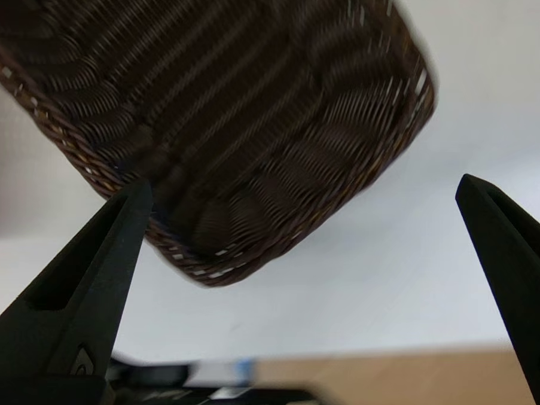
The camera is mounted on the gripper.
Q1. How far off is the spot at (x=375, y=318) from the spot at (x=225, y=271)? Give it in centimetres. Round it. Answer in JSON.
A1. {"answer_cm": 21}

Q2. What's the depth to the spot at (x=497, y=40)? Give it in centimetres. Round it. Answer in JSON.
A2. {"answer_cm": 34}

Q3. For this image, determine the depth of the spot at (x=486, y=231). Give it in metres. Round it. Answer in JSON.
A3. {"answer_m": 0.11}

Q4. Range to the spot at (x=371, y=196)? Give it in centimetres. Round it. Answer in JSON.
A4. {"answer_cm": 36}

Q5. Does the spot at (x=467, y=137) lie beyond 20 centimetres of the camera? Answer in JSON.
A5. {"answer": true}

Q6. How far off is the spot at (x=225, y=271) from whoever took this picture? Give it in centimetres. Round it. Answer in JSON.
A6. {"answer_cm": 24}

